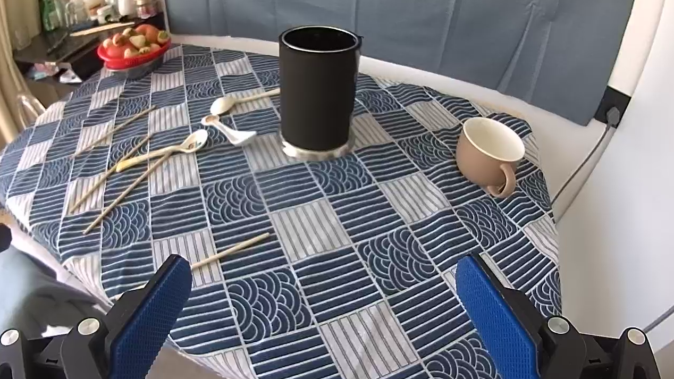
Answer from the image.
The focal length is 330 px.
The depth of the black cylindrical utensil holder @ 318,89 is 39.6cm.
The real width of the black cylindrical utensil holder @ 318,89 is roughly 10.0cm.
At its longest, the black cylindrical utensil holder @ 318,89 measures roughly 19.1cm.
